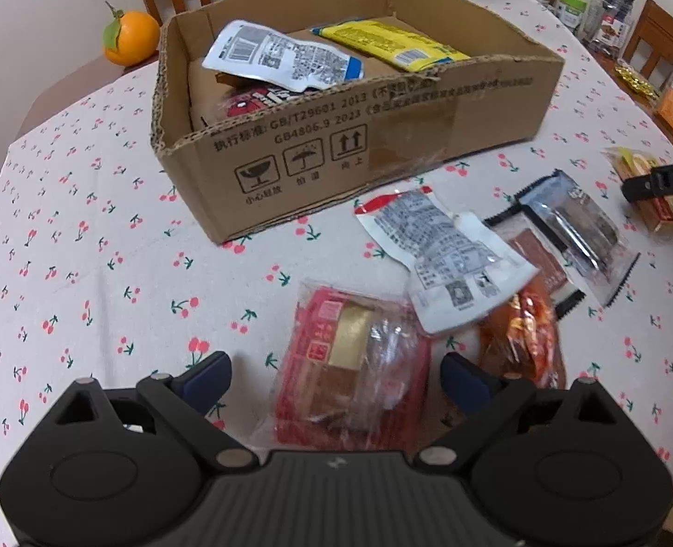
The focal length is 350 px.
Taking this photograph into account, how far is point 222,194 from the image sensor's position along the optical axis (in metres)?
0.161

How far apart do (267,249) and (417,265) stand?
0.279ft

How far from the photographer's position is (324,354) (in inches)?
5.59

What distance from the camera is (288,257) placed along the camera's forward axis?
19.0 cm

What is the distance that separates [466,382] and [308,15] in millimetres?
378

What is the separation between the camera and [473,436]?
0.215 feet

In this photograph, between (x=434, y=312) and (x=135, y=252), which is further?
(x=135, y=252)

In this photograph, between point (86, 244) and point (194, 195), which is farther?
point (86, 244)

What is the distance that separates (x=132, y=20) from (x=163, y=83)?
0.287m

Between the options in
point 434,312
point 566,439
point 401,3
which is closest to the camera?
point 566,439

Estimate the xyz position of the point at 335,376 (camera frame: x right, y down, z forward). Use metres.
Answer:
(0.000, 0.042, 0.137)

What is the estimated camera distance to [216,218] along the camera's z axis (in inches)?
6.88

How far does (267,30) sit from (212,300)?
21.1cm

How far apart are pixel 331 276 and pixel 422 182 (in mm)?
86

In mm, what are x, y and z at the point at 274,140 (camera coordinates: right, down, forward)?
(-28, -60, 146)

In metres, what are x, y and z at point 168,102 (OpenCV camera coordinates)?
(-0.095, -0.096, 0.161)

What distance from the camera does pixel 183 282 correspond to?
18.6 centimetres

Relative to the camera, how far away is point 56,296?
18.5 cm

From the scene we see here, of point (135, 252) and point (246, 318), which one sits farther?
point (135, 252)

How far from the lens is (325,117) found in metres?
0.147

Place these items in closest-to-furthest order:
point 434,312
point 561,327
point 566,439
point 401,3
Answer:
point 566,439
point 434,312
point 561,327
point 401,3

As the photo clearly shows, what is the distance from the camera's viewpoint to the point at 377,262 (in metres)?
0.186

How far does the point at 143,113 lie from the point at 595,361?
1.357 feet
